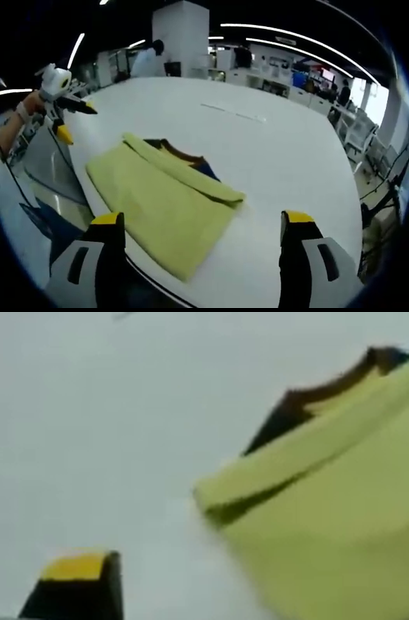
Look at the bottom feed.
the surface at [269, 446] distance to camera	0.26 meters.
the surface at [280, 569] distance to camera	0.22 meters.
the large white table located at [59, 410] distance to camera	0.38 meters.
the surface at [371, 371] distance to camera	0.31 meters.
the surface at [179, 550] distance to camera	0.25 meters.
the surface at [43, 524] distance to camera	0.29 meters.
